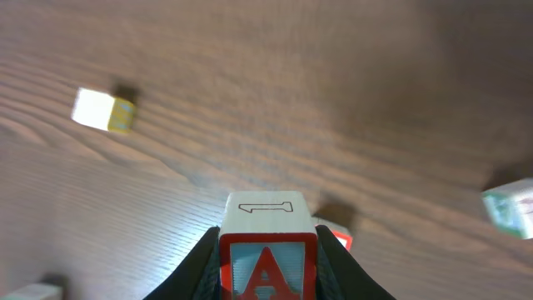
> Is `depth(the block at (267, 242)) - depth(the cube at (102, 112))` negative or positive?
Negative
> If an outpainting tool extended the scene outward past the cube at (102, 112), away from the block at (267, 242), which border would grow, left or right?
Left
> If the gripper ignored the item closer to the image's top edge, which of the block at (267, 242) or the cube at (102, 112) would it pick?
The block
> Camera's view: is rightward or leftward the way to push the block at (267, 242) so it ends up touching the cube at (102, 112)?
Leftward
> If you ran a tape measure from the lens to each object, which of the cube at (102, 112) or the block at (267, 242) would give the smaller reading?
The block
